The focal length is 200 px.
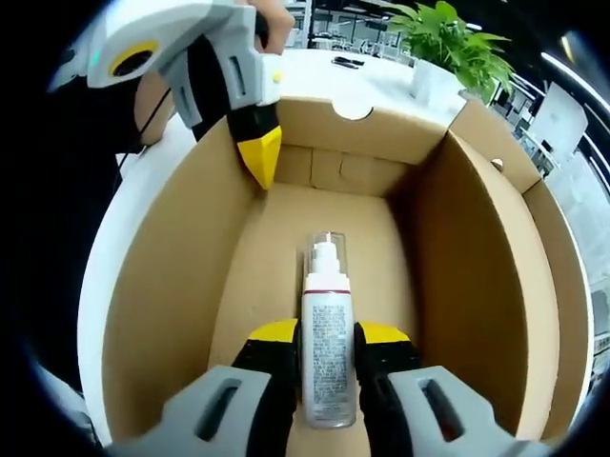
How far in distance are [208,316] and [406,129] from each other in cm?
18.8

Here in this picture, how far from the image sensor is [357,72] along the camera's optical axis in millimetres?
523

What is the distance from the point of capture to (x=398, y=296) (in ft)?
0.454

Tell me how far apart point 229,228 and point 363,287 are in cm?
10.5

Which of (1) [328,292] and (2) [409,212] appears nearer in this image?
(1) [328,292]

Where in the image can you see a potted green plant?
[448,38]

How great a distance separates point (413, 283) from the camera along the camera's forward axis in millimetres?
144

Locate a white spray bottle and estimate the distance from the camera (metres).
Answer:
[327,343], 0.095 metres

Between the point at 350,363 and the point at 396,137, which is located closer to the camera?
the point at 350,363

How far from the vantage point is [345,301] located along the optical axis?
11.1 cm

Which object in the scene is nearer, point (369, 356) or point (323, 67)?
point (369, 356)

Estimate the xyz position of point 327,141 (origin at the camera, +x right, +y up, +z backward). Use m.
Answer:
(0.006, 0.070, -0.141)

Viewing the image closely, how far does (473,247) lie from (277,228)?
0.463ft

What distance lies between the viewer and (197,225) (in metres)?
0.094

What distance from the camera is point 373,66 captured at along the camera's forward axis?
67.9 centimetres

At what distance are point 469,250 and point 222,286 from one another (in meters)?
0.161

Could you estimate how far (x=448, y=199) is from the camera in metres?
0.119

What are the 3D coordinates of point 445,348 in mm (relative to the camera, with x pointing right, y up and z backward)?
(78, -72, -91)

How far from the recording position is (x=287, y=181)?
18.4cm
